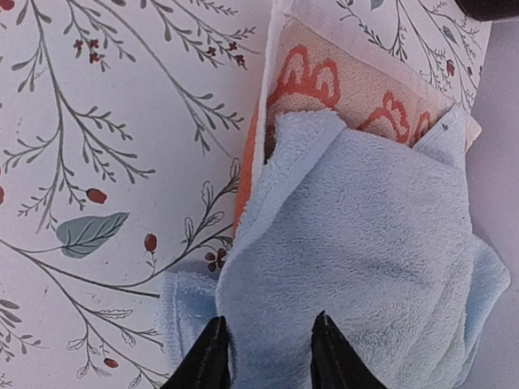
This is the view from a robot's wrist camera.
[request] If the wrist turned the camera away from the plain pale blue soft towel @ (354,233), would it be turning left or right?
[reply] Left.
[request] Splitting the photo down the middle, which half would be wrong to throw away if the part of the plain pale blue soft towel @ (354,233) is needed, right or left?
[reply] Right.
